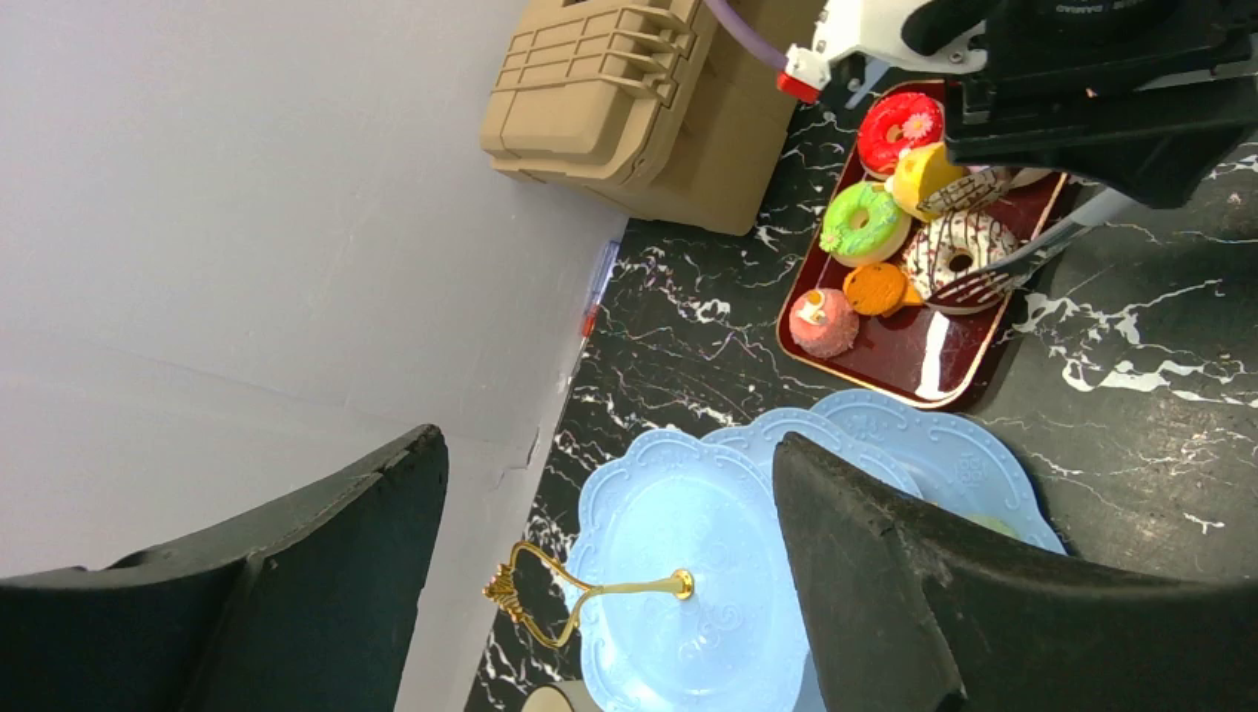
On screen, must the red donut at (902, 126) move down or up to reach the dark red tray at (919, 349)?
down

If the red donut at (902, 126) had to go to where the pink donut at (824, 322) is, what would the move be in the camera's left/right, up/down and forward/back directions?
5.6 cm left, 14.9 cm down, 1.4 cm forward

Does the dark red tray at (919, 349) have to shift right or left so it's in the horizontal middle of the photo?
left

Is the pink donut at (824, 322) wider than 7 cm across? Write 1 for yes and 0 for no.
0

